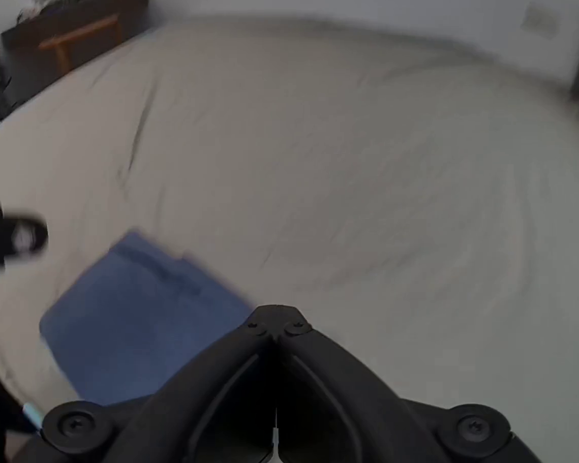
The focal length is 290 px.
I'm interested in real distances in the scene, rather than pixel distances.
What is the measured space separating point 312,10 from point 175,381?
1.41 metres

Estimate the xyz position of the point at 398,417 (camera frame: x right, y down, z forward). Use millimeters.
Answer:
(24, 43, 55)

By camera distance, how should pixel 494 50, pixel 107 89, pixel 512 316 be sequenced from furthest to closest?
pixel 494 50 → pixel 107 89 → pixel 512 316

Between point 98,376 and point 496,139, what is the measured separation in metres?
0.70

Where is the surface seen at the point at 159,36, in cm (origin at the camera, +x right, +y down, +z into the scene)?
(-53.3, -77.4, 90.2)

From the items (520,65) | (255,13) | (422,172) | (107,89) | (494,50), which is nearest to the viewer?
(422,172)

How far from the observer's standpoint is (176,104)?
524 millimetres

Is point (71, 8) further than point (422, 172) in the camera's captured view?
Yes

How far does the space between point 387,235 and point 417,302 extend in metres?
0.09

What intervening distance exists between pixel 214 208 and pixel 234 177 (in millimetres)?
60

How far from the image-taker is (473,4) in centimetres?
75.8

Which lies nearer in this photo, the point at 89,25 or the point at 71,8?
the point at 71,8

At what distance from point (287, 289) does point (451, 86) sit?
64.3 cm

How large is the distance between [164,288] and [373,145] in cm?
36.2

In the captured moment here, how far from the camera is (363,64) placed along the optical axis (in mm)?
640

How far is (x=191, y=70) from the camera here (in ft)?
2.07

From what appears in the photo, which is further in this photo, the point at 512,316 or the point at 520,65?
the point at 520,65

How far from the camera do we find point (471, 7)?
76.9cm

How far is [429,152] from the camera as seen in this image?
0.42m

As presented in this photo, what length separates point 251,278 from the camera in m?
0.30

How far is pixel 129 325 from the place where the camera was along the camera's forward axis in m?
0.25

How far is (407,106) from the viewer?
20.05 inches

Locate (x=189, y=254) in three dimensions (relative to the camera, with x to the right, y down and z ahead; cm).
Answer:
(-11.4, 2.8, 31.9)
